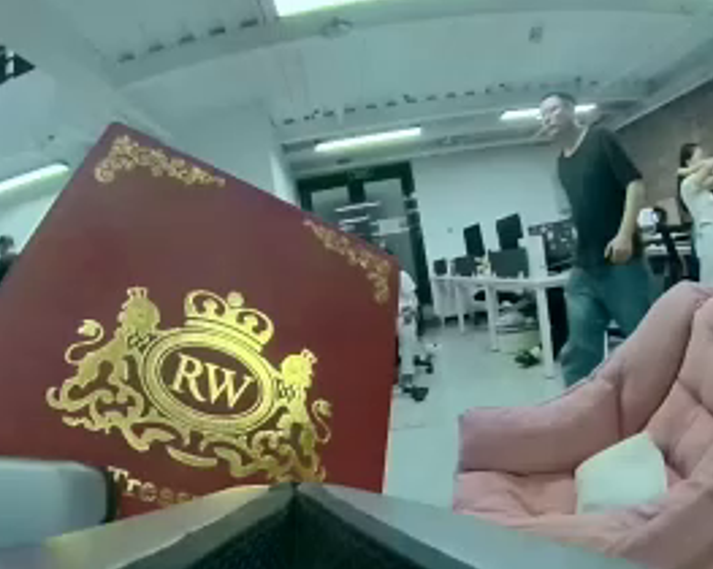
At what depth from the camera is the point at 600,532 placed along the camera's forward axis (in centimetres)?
57.9

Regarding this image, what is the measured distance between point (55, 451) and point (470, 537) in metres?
0.115

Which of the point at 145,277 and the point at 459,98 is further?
the point at 459,98

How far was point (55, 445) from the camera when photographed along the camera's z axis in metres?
0.097

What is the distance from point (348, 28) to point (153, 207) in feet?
8.580

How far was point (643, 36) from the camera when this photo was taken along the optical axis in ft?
10.770

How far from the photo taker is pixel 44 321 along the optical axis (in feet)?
0.360

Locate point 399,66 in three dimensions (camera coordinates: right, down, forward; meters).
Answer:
(0.441, -2.041, 3.598)

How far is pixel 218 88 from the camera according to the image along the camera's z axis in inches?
131.34

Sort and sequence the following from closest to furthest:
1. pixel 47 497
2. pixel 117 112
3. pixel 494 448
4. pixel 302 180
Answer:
pixel 47 497
pixel 494 448
pixel 117 112
pixel 302 180

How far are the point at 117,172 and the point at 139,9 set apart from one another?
2.877 metres

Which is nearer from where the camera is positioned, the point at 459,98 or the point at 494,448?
the point at 494,448

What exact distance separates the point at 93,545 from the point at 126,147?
152mm

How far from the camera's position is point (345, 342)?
178 mm

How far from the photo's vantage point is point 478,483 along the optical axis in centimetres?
93.7

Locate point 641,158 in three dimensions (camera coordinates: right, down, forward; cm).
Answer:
(373.5, -162.5, 477.4)

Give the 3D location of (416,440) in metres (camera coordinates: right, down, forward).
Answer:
(0.362, 0.912, 2.319)

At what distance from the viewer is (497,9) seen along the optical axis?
101.82 inches

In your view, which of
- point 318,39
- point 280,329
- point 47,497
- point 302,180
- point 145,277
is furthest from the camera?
point 302,180

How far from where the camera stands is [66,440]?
99mm

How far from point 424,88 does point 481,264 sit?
1.951 metres

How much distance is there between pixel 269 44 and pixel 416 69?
5.425 ft

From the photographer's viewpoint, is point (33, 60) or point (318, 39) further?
point (318, 39)
